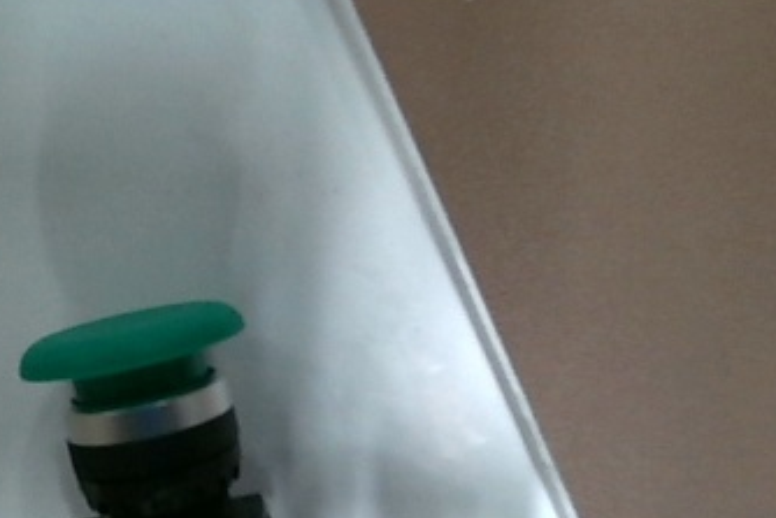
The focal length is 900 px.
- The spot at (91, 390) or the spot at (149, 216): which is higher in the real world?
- The spot at (91, 390)
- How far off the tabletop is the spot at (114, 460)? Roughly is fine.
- 1in
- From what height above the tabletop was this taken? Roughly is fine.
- 7in
